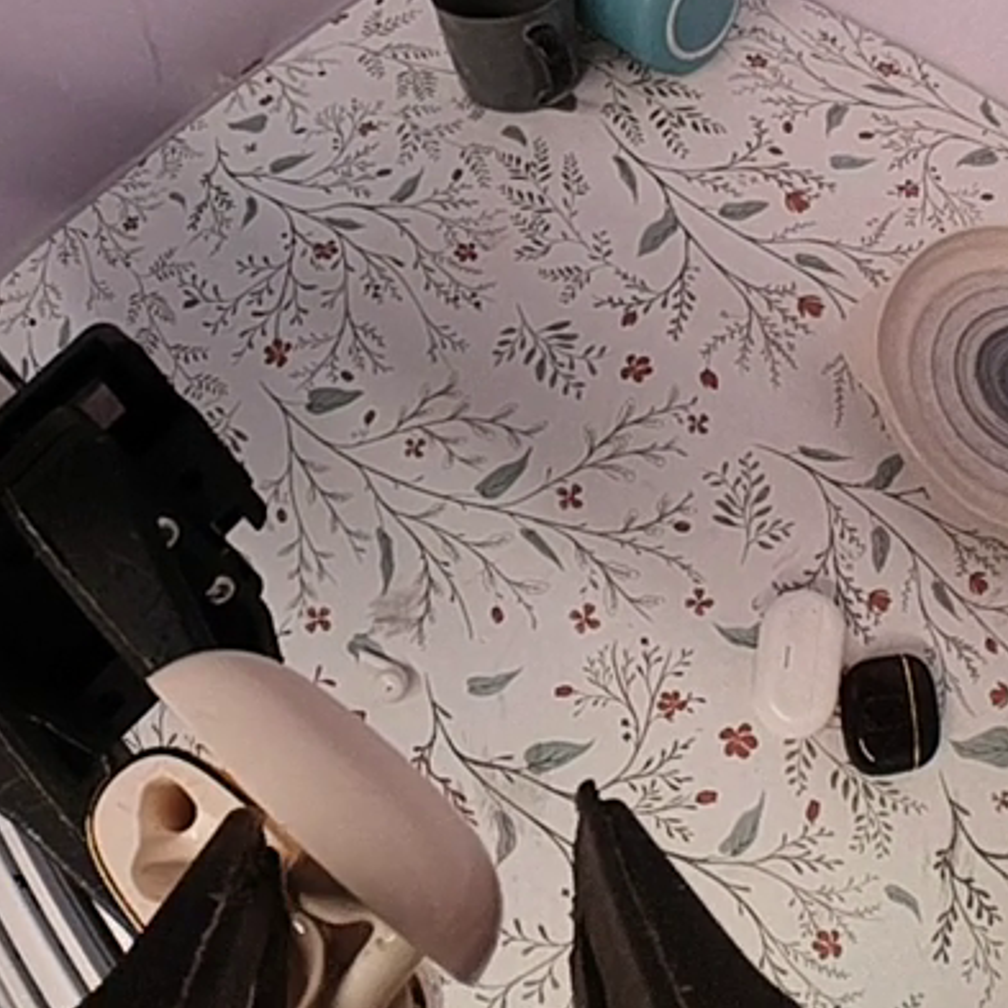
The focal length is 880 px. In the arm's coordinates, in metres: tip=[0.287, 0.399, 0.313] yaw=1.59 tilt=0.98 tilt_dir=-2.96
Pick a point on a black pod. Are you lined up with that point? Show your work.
Black pod: at (891, 701)
Where the gripper would land if it went straight down: (424, 843)
Offset right in the picture ≈ 0.140 m
Offset up in the picture ≈ 0.042 m
Picture right, in the arm's axes = (cos(yaw), sin(yaw)) = (cos(1.59), sin(1.59)) = (-0.019, 1.000)
Picture up, in the arm's axes = (-sin(yaw), cos(yaw)) = (-1.000, -0.019)
Move = offset right * picture right + offset up * picture up = 0.140 * (-0.019, 1.000) + 0.042 * (-1.000, -0.019) = (-0.045, 0.139) m
Goal = tip + move = (0.287, 0.399) + (-0.045, 0.139) = (0.242, 0.538) m
Length of the move = sqrt((-0.045)^2 + 0.139^2) = 0.146 m
Lined up (within 0.02 m)? 0.146 >= 0.02, so no
